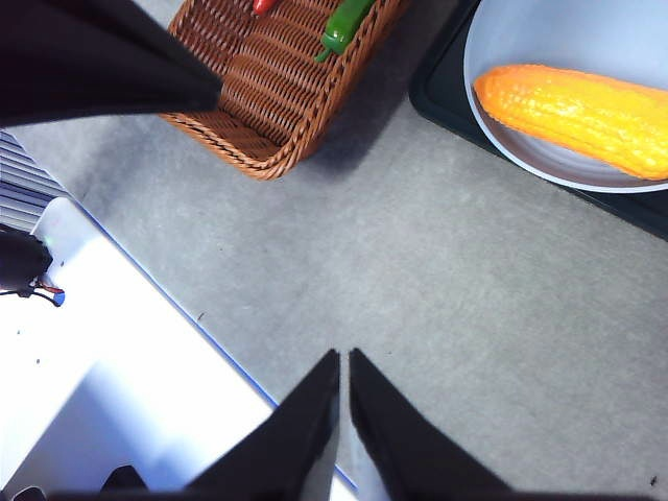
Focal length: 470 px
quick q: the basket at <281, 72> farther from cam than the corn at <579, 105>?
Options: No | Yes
Yes
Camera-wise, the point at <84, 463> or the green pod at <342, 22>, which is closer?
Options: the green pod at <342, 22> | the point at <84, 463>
the green pod at <342, 22>
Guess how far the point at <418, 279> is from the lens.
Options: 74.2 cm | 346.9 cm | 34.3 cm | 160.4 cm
34.3 cm
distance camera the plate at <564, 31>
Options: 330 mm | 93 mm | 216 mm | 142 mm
330 mm
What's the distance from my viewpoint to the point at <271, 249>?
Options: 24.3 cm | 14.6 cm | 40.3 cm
40.3 cm
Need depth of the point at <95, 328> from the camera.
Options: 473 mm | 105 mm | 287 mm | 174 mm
473 mm
